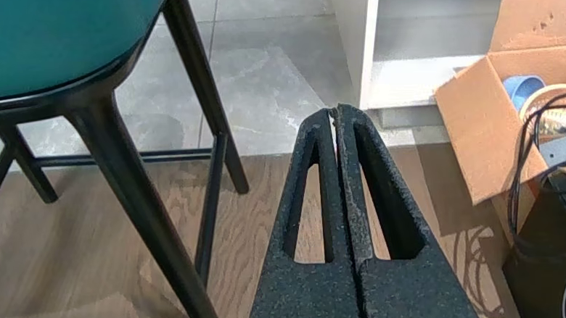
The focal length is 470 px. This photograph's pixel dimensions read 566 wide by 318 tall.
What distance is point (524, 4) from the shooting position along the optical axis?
0.81 m

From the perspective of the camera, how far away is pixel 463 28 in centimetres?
116.4

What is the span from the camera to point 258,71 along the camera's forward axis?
124.7cm

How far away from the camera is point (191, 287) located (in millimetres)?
571

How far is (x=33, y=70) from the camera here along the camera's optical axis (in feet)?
1.03

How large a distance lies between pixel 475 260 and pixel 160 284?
561 mm

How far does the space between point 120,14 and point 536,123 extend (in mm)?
646

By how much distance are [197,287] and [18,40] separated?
371 millimetres

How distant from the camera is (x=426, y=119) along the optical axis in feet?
3.50

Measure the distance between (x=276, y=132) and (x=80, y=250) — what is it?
47.0 centimetres

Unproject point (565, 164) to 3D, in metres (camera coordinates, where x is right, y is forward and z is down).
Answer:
(0.426, 0.687, 0.009)

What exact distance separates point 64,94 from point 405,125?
85.5 centimetres

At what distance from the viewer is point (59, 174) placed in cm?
103.0

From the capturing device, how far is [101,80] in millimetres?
356

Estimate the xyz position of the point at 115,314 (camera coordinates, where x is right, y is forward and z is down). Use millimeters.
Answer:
(-279, 802, 260)

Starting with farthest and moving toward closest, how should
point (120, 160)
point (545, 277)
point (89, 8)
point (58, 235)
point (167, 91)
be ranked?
1. point (167, 91)
2. point (58, 235)
3. point (545, 277)
4. point (120, 160)
5. point (89, 8)

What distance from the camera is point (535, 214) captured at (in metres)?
0.70

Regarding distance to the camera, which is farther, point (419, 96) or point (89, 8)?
point (419, 96)

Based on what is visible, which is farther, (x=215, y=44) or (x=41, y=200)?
(x=215, y=44)

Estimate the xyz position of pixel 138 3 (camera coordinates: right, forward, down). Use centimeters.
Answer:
(-10.9, 35.2, -11.7)

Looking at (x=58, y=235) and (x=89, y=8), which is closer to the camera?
(x=89, y=8)

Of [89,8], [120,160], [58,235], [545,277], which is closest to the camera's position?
[89,8]

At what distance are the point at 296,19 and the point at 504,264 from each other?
0.94 meters
